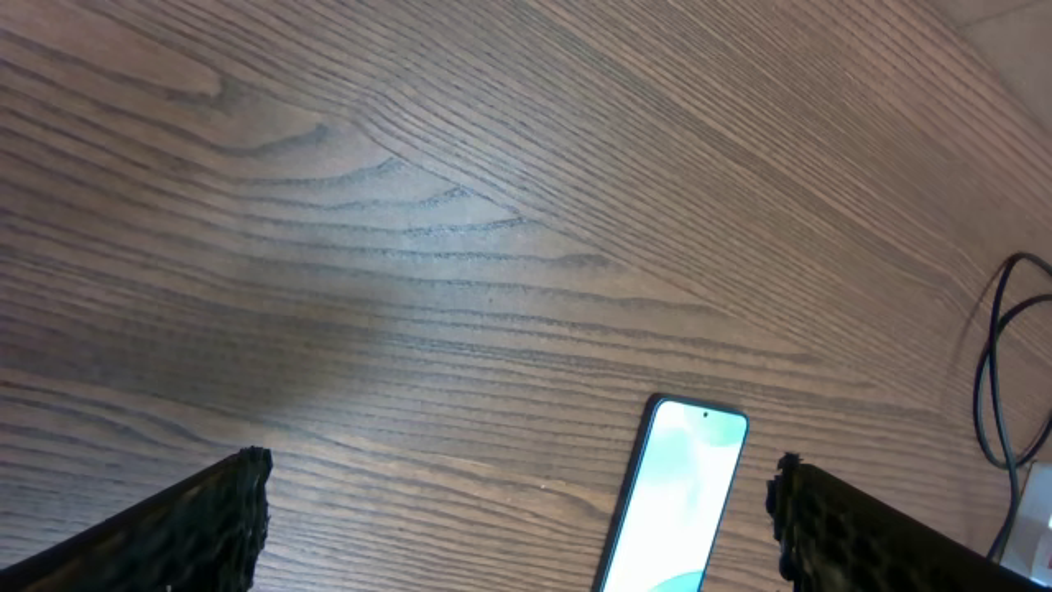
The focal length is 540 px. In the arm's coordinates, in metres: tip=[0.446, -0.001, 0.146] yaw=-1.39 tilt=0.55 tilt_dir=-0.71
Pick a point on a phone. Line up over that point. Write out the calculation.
Phone: at (692, 430)
Where the gripper would land: (373, 334)
Offset right in the picture: about 0.176 m
Offset up in the picture: about -0.067 m
Picture right, in the arm's axes = (cos(yaw), sin(yaw)) = (cos(-1.39), sin(-1.39)) = (0.180, -0.984)
Picture up, in the arm's axes = (-sin(yaw), cos(yaw)) = (0.984, 0.180)
Move = offset right * picture right + offset up * picture up = 0.176 * (0.180, -0.984) + (-0.067) * (0.984, 0.180) = (-0.034, -0.185) m
New position = tip + move = (0.446, -0.001) + (-0.034, -0.185) = (0.412, -0.186) m
Length of the move = sqrt((-0.034)^2 + (-0.185)^2) = 0.188 m
Already lined up (within 0.02 m)? 0.188 >= 0.02, so no
